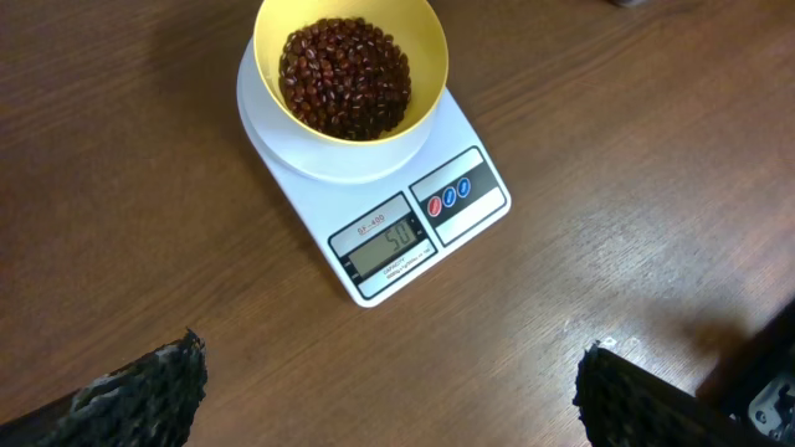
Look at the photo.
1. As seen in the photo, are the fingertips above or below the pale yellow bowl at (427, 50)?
In the photo, the fingertips are below the pale yellow bowl at (427, 50).
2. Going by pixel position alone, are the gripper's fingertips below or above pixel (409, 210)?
In the 2D image, the gripper's fingertips are below pixel (409, 210).
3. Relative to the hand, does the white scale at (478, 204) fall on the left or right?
For the white scale at (478, 204), it's right.
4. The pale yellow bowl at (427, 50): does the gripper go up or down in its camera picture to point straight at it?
Up, toward the pale yellow bowl at (427, 50).
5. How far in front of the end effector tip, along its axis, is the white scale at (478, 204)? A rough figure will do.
Roughly 9 inches.
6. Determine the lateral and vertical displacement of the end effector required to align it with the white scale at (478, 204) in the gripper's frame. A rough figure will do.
It's 3 inches right and 2 inches down.
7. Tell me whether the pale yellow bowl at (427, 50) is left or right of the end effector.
I'd say right.
